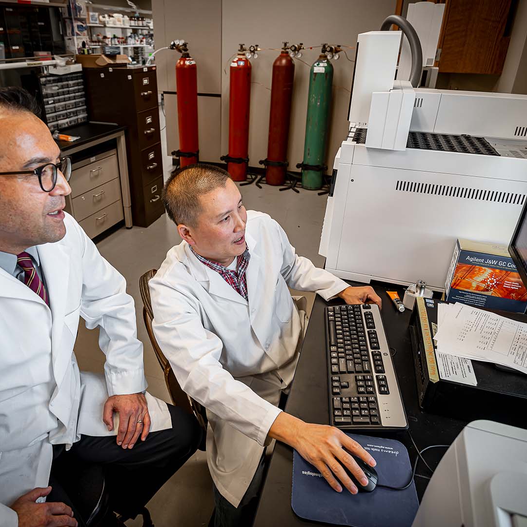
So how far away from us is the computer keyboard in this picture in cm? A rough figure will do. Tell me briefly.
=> 111 centimeters.
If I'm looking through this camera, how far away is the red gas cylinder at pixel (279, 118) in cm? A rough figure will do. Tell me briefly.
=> I'd say 430 centimeters.
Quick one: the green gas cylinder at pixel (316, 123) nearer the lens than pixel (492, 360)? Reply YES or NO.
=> NO
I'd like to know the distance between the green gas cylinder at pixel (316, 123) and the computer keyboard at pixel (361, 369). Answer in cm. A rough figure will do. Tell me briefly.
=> ~339 centimeters
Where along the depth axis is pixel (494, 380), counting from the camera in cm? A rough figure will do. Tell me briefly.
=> Roughly 100 centimeters from the viewpoint.
